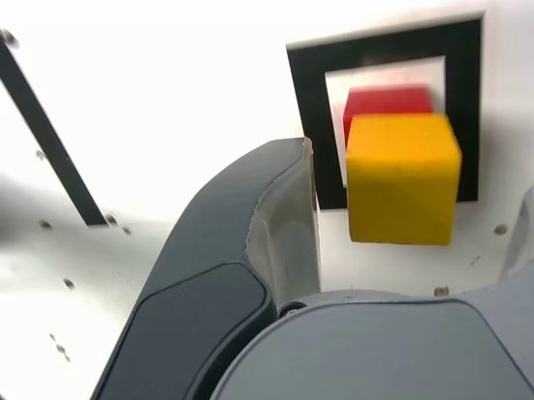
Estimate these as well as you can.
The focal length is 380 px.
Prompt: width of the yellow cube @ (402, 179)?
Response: 41 millimeters

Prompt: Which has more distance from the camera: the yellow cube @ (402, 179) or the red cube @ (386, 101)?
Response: the red cube

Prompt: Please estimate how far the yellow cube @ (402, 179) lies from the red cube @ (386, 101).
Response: 58 millimeters

